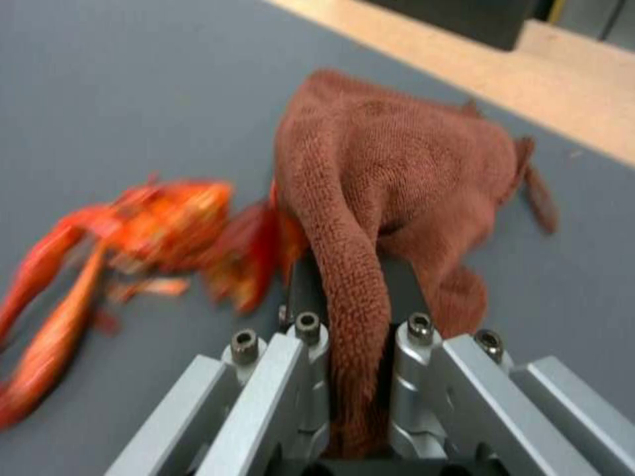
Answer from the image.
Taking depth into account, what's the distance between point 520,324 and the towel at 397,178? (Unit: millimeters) 71 millimeters.
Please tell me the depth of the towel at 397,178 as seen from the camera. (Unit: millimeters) 136 millimeters.
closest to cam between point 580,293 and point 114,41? Point 580,293.
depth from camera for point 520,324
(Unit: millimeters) 138 millimeters.
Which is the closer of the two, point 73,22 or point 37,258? Point 37,258.
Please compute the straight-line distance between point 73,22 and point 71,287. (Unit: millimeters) 248 millimeters.
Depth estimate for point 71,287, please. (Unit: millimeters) 130 millimeters.
